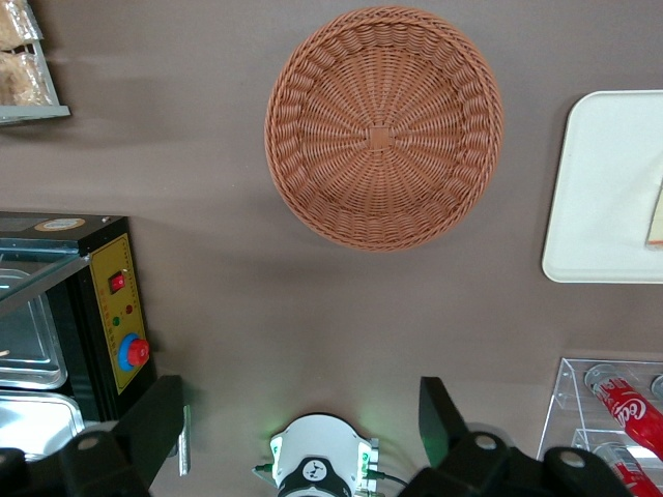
I'd like the distance from the camera to the spot at 81,247. Answer in millimeters. A rough figure will do. Number only.
Answer: 507
I'd like the distance from the camera to the spot at 404,295. Answer in millimeters. A rough figure will do. Number only.
Answer: 633
I'd like the distance from the camera to the spot at 531,437. Answer in millimeters. A rough figure will do. Number only.
Answer: 717
I'd like the distance from the camera to the spot at 599,379. Answer in millimeters. A rough figure will do. Number only.
Answer: 640
I'd like the distance from the camera to the spot at 244,433. Answer in millimeters. A rough figure will do. Number only.
Answer: 761
I'd like the distance from the camera to the spot at 476,187. Answer in millimeters. A rough figure will do. Number only.
Answer: 510
Could you estimate how far the spot at 491,420 is from the camera (millimeters)? A rough figure will do. Number only.
Answer: 710
